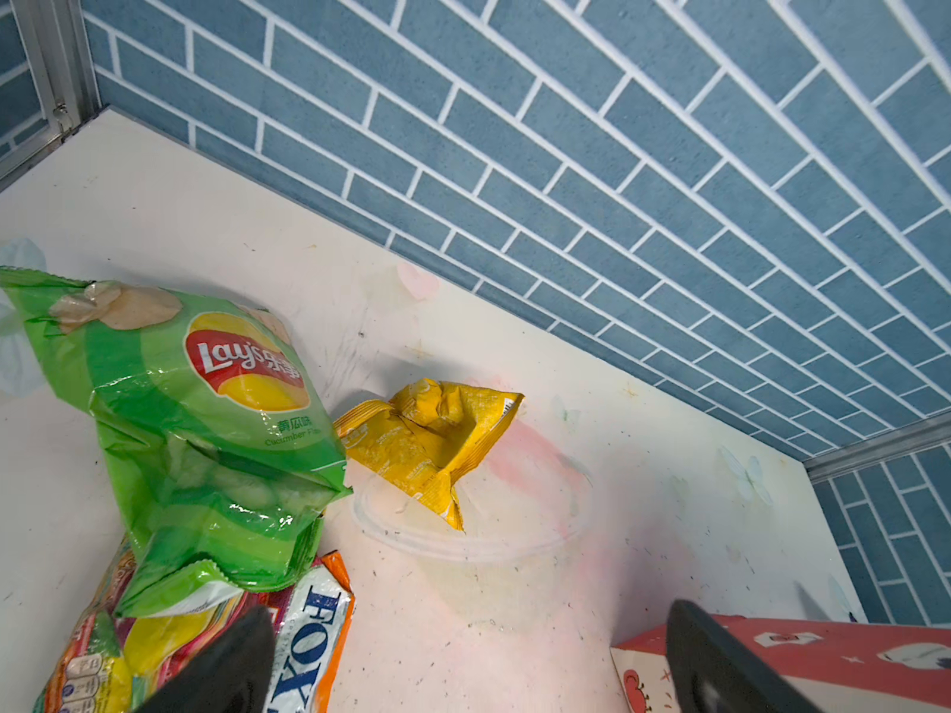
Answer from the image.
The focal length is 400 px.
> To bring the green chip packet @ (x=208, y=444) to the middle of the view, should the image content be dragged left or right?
Right
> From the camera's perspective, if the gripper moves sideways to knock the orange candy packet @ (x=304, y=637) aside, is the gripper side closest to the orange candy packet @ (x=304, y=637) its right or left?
Left
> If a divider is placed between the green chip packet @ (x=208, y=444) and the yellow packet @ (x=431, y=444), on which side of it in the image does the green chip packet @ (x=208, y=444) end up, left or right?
Left
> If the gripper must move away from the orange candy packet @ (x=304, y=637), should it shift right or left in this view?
Right
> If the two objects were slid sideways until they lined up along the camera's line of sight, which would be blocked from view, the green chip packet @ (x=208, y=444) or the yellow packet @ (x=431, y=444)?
The yellow packet
